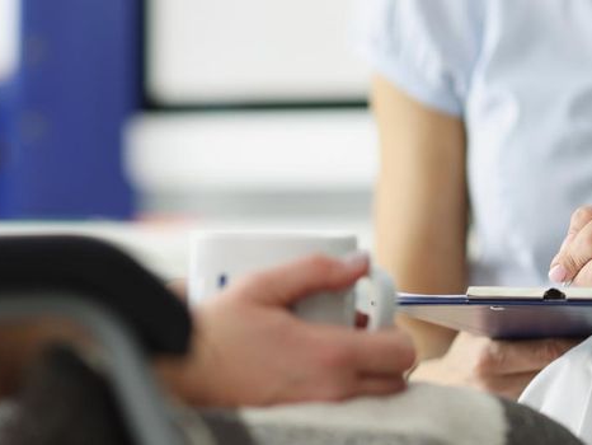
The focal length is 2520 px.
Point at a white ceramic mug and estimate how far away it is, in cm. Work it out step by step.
Position in the image: (278, 251)
Edges: (191, 251), (394, 298)
Apparent size = sqrt((394 - 191)^2 + (298 - 251)^2) = 208 px
Physical size: about 11.3 cm
Depth = focal length * physical size / apparent size = 2520 * 11.3 / 208 = 136.9 cm
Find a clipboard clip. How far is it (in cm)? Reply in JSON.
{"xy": [562, 293], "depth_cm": 144.2}
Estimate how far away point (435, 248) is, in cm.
201.9
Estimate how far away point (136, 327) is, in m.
1.013
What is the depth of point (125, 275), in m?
1.004
